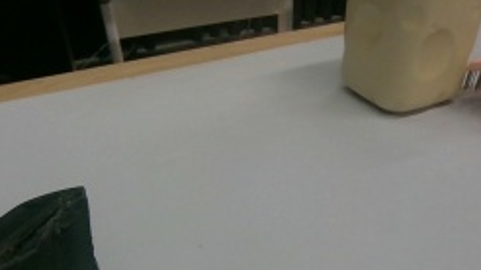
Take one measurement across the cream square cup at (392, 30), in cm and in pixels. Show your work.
Actual span ≈ 9.8 cm
Edges: (344, 28), (475, 36)
Apparent span = √((475 - 344)² + (36 - 28)²) = 131 px
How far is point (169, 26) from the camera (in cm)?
172.4
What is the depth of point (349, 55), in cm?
35.6
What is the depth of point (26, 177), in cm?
28.3
